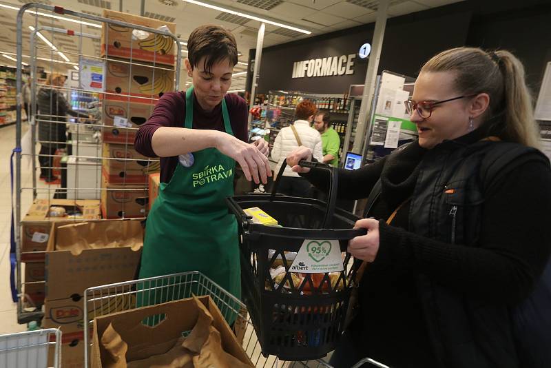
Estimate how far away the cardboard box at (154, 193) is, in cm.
240.8
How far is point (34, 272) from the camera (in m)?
2.28
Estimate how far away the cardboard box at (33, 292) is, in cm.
230.7
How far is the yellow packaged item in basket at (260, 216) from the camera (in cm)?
92.1
